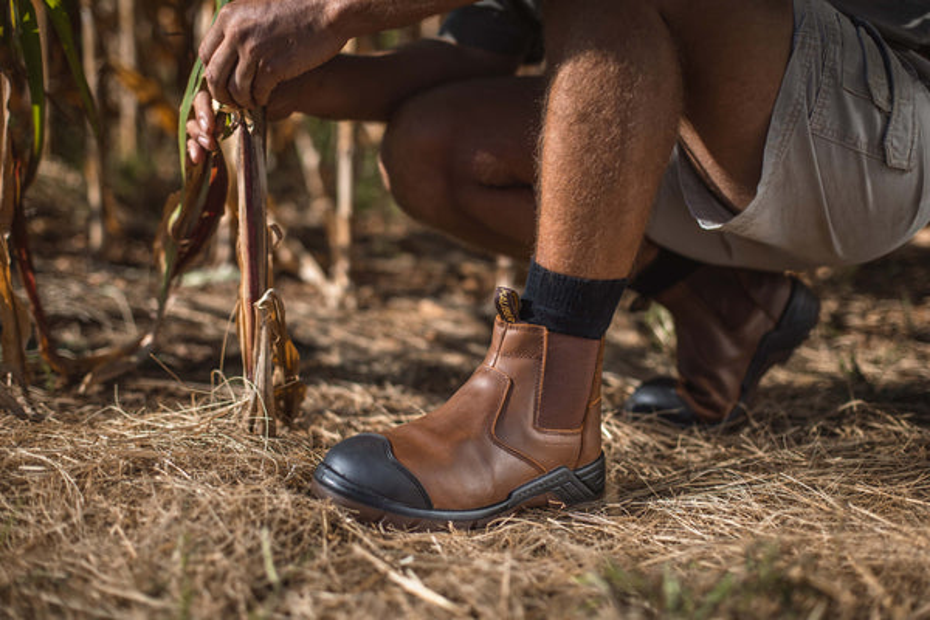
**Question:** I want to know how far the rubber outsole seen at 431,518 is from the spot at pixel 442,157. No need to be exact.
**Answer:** 511 mm

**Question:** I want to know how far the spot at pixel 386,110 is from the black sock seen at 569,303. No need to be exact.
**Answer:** 449 mm

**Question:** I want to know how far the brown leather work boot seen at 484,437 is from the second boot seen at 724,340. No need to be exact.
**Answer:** 432 mm

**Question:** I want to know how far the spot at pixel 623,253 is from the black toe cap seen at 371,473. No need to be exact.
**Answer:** 326 mm

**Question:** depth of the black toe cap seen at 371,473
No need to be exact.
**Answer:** 933 mm

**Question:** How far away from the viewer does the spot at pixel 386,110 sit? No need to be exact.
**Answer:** 1283 mm

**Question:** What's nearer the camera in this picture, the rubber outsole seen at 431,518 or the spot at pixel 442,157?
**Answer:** the rubber outsole seen at 431,518

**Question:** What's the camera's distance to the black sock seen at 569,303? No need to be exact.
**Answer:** 971 mm

